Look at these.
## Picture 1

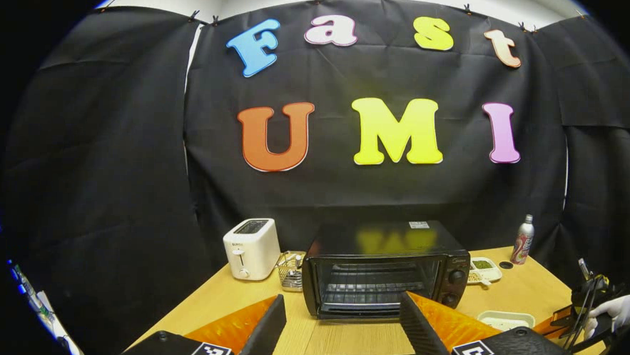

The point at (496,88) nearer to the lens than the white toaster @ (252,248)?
no
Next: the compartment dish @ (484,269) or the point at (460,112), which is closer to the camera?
the compartment dish @ (484,269)
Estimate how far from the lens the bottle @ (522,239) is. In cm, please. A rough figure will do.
around 43 centimetres
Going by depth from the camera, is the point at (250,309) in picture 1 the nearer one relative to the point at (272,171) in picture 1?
yes
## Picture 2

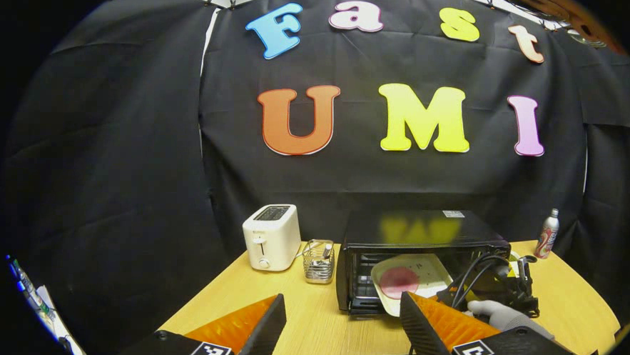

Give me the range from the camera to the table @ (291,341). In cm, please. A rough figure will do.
around 30 centimetres
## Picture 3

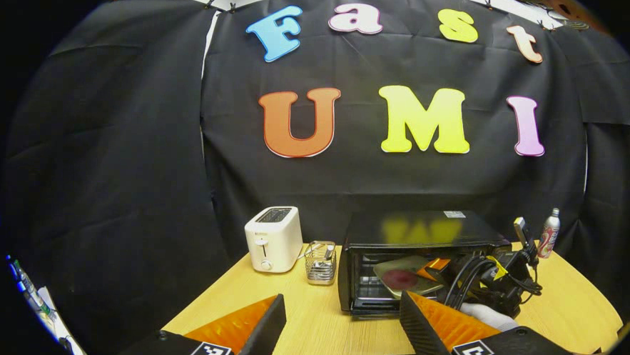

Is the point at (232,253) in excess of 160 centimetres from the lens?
no
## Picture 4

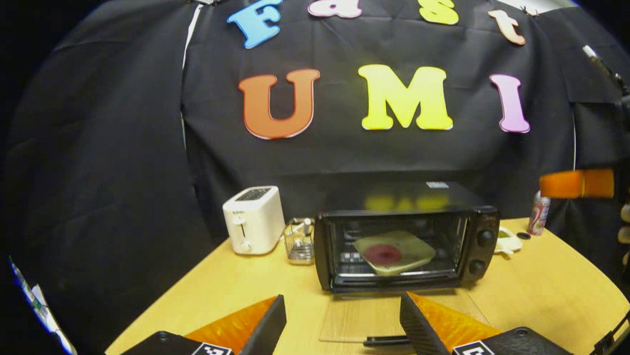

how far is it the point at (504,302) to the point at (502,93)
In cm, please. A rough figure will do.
around 81 centimetres
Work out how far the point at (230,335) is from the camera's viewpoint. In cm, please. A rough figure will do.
around 8 centimetres
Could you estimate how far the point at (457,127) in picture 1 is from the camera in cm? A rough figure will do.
around 72 centimetres
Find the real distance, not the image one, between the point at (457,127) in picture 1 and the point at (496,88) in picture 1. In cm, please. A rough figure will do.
around 30 centimetres
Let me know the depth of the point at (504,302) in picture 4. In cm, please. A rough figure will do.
around 24 centimetres
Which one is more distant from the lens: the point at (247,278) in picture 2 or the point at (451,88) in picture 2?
the point at (451,88) in picture 2
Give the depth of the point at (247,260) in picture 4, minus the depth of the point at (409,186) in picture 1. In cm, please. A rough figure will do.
-22 centimetres
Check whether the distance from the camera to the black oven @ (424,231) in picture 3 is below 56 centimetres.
yes
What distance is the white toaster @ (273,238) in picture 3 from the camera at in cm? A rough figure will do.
around 53 centimetres
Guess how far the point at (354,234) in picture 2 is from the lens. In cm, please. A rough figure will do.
around 39 centimetres
